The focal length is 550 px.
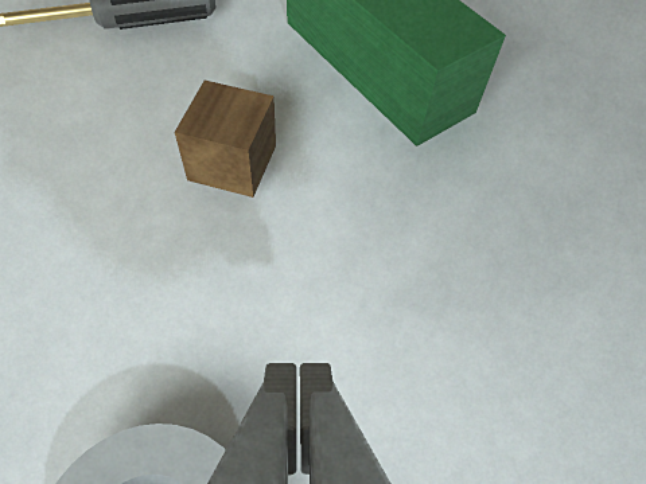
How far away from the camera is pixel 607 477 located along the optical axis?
17.6cm

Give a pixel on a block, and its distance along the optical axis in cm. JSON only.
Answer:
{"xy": [405, 55], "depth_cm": 21.9}

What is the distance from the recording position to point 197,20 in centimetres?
28.3

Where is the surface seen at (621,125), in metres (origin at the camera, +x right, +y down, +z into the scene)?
(0.135, -0.053, 0.256)

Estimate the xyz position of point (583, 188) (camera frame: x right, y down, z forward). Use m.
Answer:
(0.109, -0.022, 0.236)

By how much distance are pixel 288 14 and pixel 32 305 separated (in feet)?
0.599

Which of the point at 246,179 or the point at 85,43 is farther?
the point at 85,43

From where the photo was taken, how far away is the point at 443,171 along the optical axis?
23.8 centimetres

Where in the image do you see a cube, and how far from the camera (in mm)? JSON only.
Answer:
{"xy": [228, 137], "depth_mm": 204}

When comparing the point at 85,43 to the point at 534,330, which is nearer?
the point at 534,330

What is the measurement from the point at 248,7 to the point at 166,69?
6.0 centimetres

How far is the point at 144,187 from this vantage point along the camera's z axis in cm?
22.7

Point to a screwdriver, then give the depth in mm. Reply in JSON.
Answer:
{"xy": [112, 12], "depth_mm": 263}

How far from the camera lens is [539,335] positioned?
0.200m

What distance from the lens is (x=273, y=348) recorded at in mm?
193

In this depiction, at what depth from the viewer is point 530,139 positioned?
0.819ft

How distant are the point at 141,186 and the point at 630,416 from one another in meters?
0.198

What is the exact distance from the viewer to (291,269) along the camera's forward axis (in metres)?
0.210

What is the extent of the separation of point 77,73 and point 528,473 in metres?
0.251
